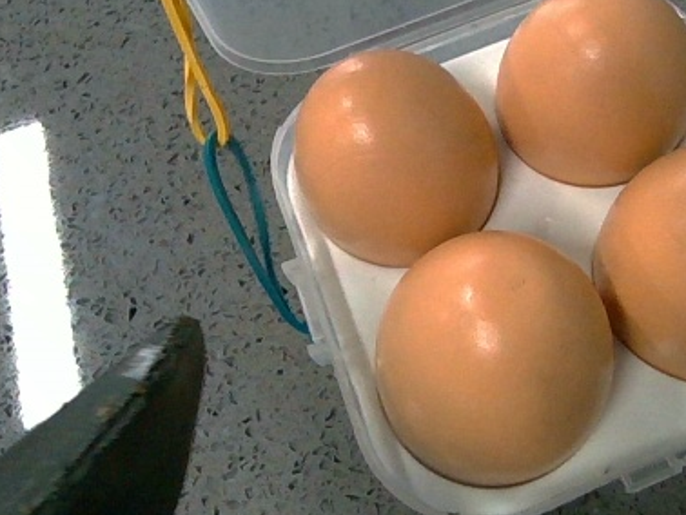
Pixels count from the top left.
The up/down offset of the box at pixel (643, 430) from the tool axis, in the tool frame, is 0.032 meters down.
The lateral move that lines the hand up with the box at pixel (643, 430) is 0.035 meters right.
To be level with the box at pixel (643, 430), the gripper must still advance 0.011 meters.
